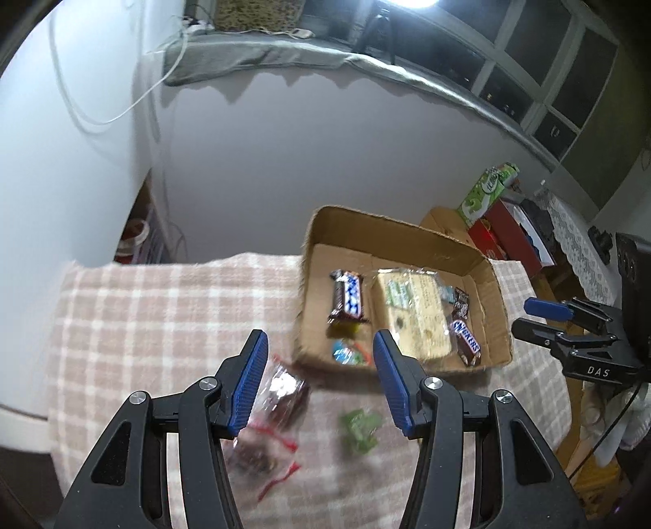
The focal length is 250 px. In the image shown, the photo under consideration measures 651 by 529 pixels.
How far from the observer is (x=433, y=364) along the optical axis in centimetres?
23.5

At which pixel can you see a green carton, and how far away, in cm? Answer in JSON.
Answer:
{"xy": [486, 193], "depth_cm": 76.5}

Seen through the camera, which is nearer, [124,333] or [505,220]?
[124,333]

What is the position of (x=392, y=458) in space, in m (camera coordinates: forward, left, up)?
(0.193, -0.073, -0.190)

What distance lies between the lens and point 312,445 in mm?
191

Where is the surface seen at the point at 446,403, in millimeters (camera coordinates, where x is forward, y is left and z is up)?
(62, -39, -41)

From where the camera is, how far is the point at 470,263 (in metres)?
0.324

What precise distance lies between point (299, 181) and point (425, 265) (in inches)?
19.10

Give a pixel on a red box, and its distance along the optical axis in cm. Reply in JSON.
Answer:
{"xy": [509, 240], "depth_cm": 69.9}

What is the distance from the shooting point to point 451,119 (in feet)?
1.829

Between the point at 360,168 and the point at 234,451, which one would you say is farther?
the point at 360,168

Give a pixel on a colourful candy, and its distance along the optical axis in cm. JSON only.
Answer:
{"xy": [346, 354], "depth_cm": 21.8}

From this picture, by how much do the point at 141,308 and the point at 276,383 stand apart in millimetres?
166

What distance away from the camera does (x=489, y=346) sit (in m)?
0.261

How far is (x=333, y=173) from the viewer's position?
687 mm

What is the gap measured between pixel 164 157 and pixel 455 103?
80.5 cm

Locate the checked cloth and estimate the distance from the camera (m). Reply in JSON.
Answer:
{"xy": [163, 318], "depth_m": 0.220}

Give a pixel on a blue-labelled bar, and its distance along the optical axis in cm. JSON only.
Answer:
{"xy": [346, 295], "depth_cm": 24.6}

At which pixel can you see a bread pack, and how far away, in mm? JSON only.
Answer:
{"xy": [415, 309], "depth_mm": 250}

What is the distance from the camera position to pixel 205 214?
71.8 centimetres

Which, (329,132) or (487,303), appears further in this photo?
(329,132)

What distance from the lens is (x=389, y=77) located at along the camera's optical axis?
17.59 inches

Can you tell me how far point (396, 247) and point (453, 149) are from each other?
593mm
